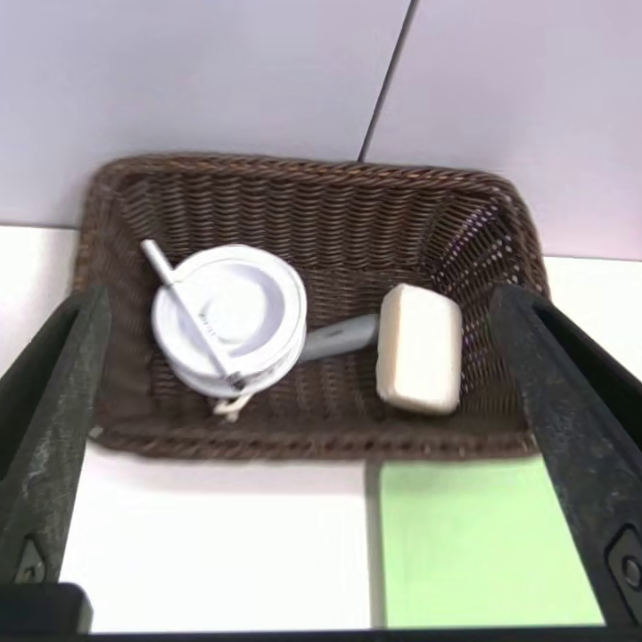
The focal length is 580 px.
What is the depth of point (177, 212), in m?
0.43
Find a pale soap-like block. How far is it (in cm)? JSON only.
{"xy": [421, 347], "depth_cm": 40.4}
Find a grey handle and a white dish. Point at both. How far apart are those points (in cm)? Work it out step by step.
Grey handle: pixel (340, 333), depth ≈ 43.3 cm
White dish: pixel (259, 308), depth ≈ 41.8 cm
Gap in the image plane ≈ 6.3 cm
Depth gap = 43.3 − 41.8 = 1.5 cm
Straight-line distance = √(gap in the image plane² + depth gap²) = √(6.3² + 1.5²) = 6.5 cm
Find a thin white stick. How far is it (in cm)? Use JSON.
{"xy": [189, 313], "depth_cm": 41.1}
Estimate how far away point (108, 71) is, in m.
0.34
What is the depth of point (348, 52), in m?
0.32
